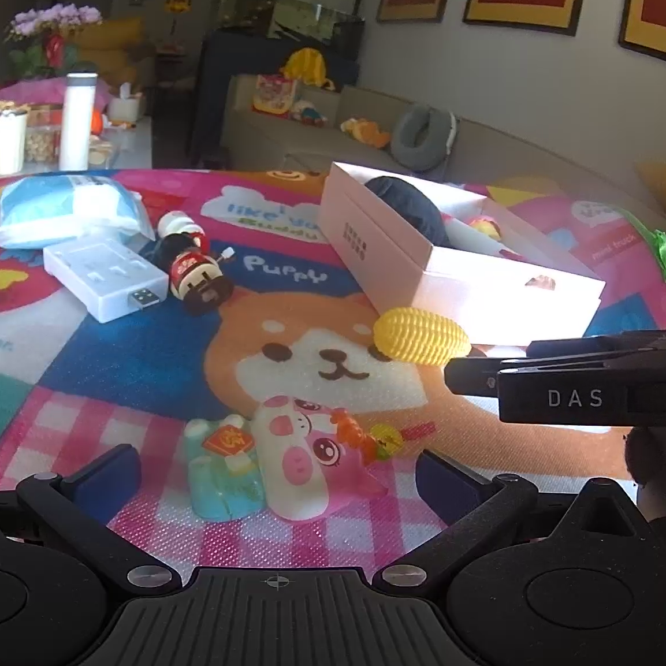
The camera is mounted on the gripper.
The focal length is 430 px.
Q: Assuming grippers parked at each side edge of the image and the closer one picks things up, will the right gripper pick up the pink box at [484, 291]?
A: Yes
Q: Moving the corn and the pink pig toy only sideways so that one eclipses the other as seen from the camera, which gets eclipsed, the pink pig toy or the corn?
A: The corn
